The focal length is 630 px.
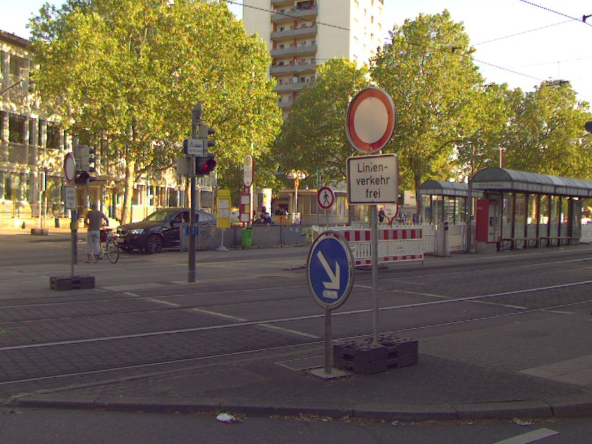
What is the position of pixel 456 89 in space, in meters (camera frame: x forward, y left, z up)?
(56.44, -13.92, 11.17)

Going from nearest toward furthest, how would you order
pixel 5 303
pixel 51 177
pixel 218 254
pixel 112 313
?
1. pixel 112 313
2. pixel 5 303
3. pixel 218 254
4. pixel 51 177

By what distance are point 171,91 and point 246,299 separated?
109ft

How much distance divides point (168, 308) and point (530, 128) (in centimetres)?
7804

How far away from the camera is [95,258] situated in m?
18.2

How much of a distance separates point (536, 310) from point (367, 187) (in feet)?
17.5

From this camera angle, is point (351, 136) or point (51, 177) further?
point (51, 177)

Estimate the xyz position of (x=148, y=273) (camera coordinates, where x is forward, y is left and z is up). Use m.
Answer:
(14.13, 3.41, -1.13)

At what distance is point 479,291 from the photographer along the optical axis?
41.4 ft

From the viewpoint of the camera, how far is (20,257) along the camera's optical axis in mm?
18137

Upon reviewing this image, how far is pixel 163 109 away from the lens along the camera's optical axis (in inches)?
1638

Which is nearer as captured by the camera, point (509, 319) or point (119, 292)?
point (509, 319)

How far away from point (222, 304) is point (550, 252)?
17.9 meters

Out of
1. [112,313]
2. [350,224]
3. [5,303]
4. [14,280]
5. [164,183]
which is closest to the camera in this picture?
[112,313]

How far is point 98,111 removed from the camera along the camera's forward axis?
117ft

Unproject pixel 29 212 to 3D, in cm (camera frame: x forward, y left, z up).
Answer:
(4131, 1826, 65)

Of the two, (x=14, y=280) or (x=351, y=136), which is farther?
(x=14, y=280)

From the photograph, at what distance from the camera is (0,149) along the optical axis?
3881cm

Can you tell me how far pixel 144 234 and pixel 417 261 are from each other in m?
9.45

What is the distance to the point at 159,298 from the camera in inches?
414

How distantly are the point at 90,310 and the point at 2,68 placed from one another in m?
35.2

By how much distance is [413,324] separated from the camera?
28.3 ft

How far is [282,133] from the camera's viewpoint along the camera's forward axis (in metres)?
61.9
